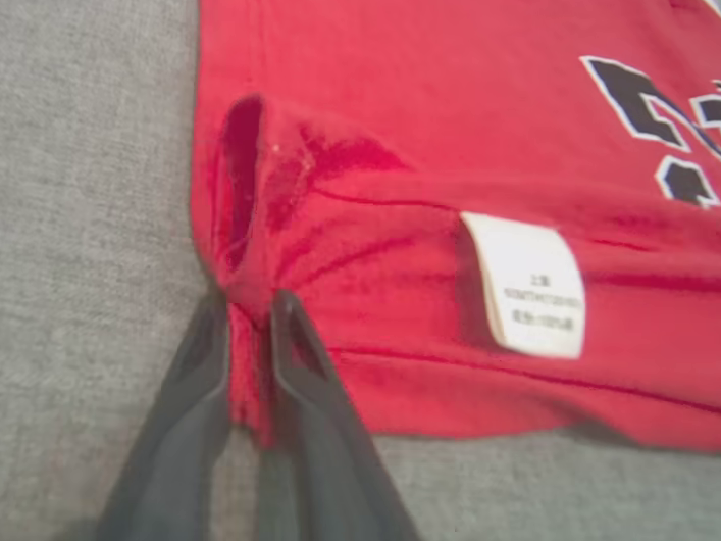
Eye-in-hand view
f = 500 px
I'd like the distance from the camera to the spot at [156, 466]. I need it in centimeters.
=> 6.1
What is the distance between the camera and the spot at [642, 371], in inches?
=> 4.8
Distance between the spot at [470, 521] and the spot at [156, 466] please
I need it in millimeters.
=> 65
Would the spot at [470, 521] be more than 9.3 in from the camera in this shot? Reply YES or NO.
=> NO
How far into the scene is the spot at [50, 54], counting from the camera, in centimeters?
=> 10.0
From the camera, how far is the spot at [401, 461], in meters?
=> 0.097
